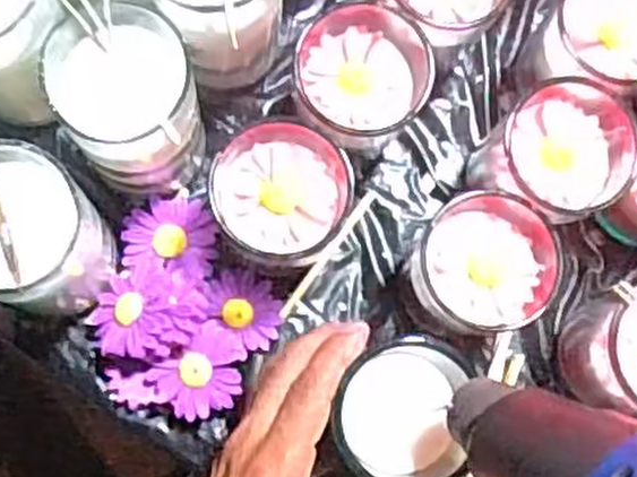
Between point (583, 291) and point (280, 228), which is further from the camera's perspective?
point (583, 291)

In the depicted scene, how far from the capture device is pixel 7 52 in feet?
1.440

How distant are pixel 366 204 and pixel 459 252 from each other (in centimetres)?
8.9

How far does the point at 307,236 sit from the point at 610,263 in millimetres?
198

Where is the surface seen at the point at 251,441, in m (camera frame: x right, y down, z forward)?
(-0.031, 0.094, 0.405)

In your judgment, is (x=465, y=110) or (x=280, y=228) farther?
(x=465, y=110)

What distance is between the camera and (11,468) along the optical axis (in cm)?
116.7

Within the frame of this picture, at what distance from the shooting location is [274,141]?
0.458m

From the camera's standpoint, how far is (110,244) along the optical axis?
1.626ft

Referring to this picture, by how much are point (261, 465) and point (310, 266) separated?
14.9 centimetres

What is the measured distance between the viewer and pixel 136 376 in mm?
486

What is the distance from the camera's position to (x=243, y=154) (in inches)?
18.01

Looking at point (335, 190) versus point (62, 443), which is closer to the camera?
point (335, 190)

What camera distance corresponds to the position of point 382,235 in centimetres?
52.3

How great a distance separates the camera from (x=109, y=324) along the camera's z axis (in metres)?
0.473

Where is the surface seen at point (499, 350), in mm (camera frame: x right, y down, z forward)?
(105, 66, 509)

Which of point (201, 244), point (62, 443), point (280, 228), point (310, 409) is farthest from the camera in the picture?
point (62, 443)

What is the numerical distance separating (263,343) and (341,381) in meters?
0.090

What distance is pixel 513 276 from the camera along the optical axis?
450mm

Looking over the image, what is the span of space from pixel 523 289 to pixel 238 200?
0.153 meters

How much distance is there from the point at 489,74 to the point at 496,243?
0.134m

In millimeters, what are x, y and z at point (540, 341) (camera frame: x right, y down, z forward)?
(131, 61, 516)

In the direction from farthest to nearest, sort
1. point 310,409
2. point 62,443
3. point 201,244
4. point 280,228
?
point 62,443, point 201,244, point 280,228, point 310,409
